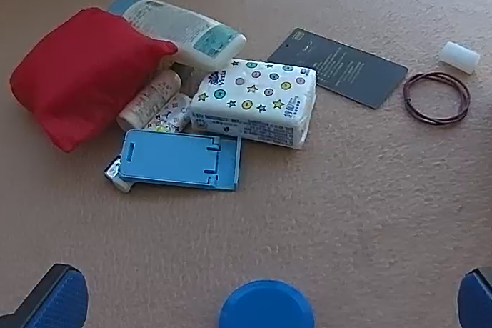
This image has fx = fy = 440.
To get to the white bottle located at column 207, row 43 in this view, which way must the small white cap located at column 453, row 53 slide, left or right? left
For the small white cap located at column 453, row 53 to end up at the blue round lid, does it shift right or left? left
In the image, to move the blue round lid to the white bottle, is the direction down or up? up
If the dark card were picked up and set down at the white bottle, which way would it have moved across the image: left or right? left
Would carrying the dark card to the blue round lid move it farther from the camera or closer to the camera? closer
In the displayed image, does the blue round lid lie down or up relative to the small white cap located at column 453, row 53? down
Direction in the image for moving the dark card to the blue round lid? Answer up or down. down
